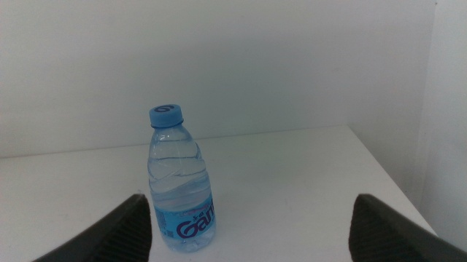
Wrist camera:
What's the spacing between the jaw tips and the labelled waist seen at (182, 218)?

24.1 cm

